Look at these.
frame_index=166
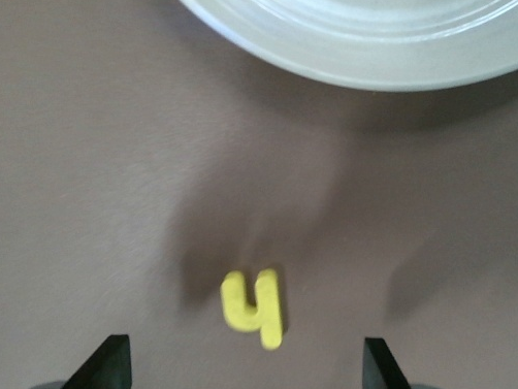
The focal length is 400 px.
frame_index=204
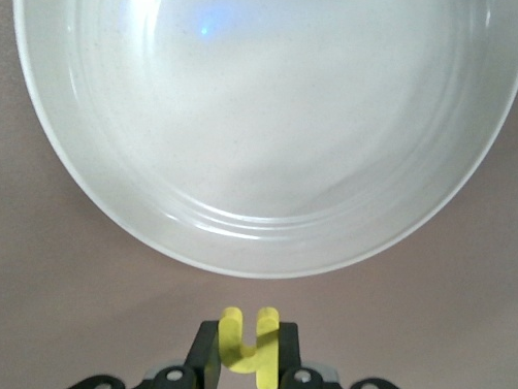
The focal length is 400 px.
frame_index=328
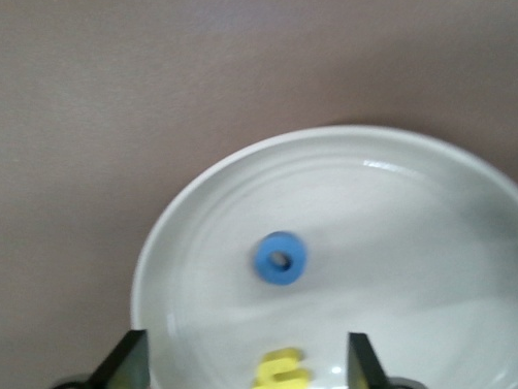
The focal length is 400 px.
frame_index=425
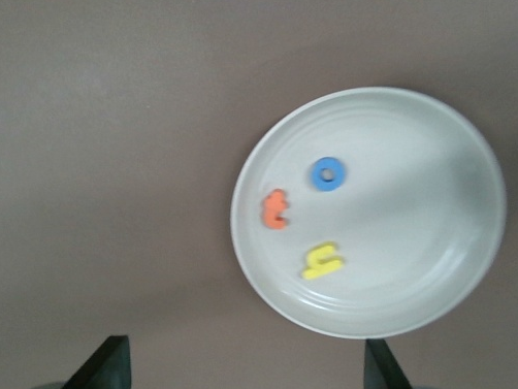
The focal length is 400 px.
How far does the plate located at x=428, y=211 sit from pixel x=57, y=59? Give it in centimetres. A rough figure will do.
Roughly 30 cm.
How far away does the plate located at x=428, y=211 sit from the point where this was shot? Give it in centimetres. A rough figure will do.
Roughly 30 cm.
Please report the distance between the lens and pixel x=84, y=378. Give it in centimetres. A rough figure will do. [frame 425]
Roughly 12 cm.
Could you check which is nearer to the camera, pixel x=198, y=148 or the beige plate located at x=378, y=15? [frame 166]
The beige plate located at x=378, y=15.
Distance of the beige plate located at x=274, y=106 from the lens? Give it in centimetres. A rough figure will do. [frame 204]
Roughly 18 cm.
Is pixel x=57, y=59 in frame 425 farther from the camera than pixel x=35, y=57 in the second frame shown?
Yes.
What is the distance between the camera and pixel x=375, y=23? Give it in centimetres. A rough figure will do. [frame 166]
Roughly 14 cm.
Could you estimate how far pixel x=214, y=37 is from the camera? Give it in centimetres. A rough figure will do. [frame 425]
Roughly 29 cm.
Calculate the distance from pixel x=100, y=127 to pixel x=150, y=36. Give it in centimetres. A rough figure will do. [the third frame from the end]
Roughly 4 cm.
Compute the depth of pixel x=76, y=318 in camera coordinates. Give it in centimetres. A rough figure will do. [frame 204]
Roughly 22 cm.
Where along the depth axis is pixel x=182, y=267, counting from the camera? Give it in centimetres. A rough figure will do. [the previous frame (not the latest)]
Roughly 20 cm.
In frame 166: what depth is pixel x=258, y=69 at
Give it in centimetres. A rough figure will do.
Roughly 15 cm.
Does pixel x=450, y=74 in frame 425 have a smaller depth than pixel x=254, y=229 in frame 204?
No.
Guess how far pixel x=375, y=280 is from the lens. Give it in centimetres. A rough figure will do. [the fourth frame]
Roughly 33 cm.
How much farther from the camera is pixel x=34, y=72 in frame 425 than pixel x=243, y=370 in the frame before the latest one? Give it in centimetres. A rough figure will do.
9 cm.
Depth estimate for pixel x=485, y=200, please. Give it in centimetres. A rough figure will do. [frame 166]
Roughly 15 cm.
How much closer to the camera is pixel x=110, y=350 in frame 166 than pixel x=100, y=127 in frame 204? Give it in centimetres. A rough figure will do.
3 cm.
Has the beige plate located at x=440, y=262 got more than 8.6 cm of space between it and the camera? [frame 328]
Yes.
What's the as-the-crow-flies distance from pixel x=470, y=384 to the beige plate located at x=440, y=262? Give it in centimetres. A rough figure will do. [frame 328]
Roughly 7 cm.
